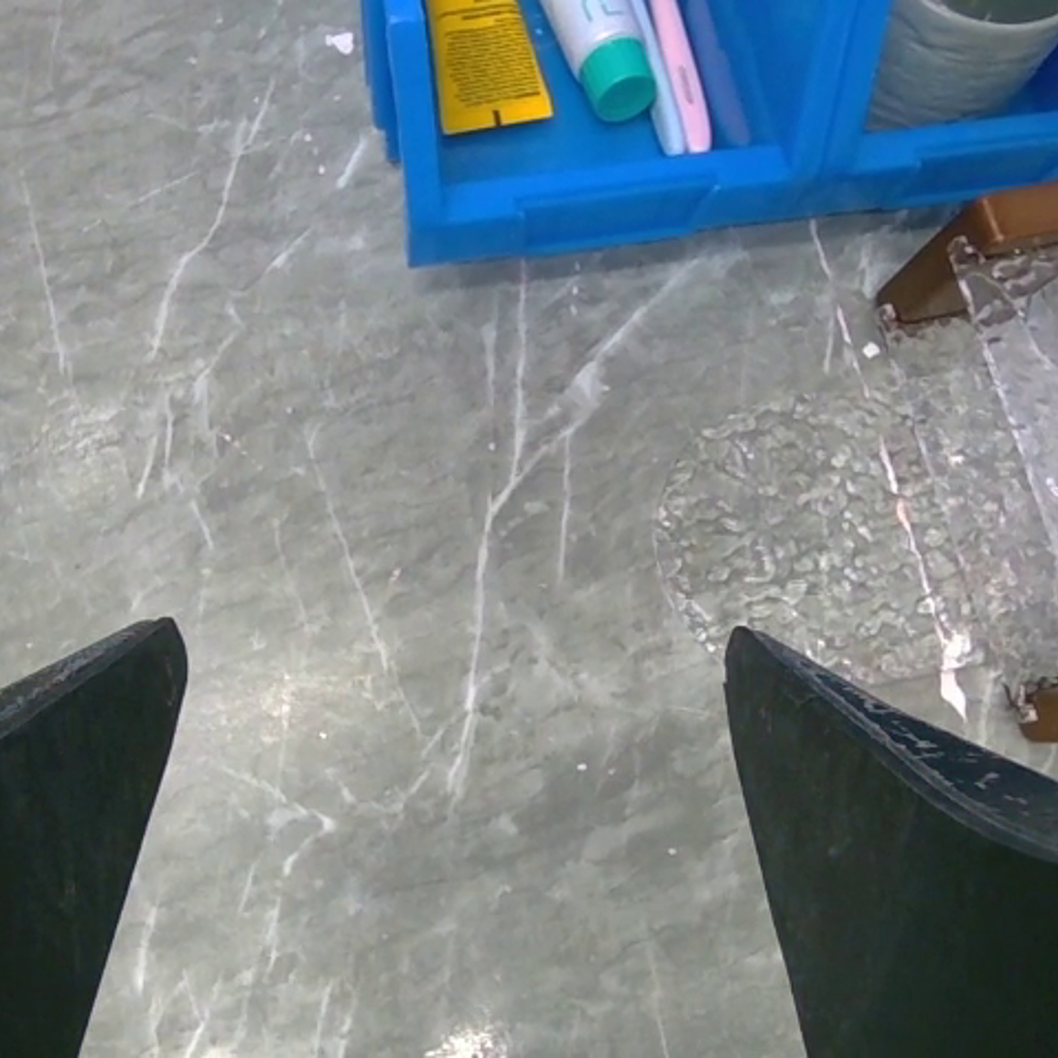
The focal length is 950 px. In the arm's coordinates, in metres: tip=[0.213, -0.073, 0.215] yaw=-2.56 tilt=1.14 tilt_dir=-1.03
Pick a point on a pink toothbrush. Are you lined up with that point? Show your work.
Pink toothbrush: pixel (675, 49)
Going straight down, the gripper lands at: (417, 721)
Gap right in the image ≈ 0.098 m
Gap up in the image ≈ 0.276 m
Image right, in the arm's axes = (cos(yaw), sin(yaw)) = (cos(-2.56), sin(-2.56)) = (-0.836, -0.549)
Image up, in the arm's axes = (-sin(yaw), cos(yaw)) = (0.549, -0.836)
Move = gap right * image right + gap up * image up = 0.098 * (-0.836, -0.549) + 0.276 * (0.549, -0.836) = (0.070, -0.285) m
Goal = tip + move = (0.213, -0.073) + (0.070, -0.285) = (0.283, -0.358) m
Distance to move = sqrt(0.070^2 + (-0.285)^2) = 0.293 m
Lined up (within 0.02 m)? 0.293 >= 0.02, so no
